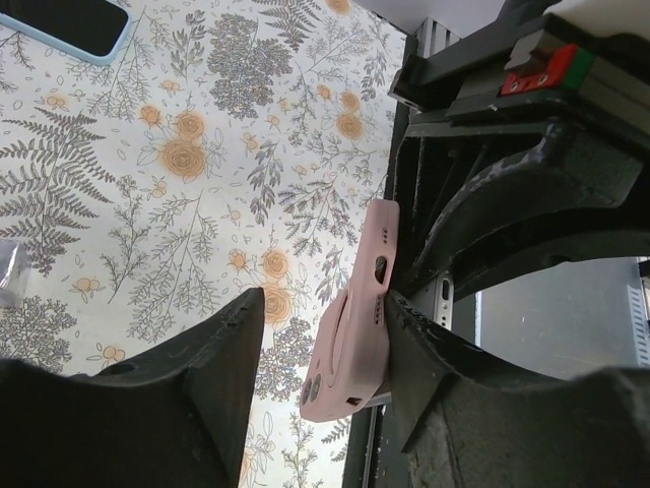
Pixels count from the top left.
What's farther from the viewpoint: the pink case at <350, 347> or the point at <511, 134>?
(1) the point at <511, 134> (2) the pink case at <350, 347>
(2)
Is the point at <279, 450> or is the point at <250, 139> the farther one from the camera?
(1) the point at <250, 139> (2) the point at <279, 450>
(1)
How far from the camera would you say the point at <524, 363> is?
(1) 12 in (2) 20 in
(2)
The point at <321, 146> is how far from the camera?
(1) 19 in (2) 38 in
(1)
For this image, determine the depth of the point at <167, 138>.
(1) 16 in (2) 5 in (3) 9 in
(1)
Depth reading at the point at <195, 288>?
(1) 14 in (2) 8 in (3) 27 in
(1)
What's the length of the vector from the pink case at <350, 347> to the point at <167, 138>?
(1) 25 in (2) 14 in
(2)
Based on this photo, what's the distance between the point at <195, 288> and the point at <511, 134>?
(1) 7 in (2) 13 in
(2)
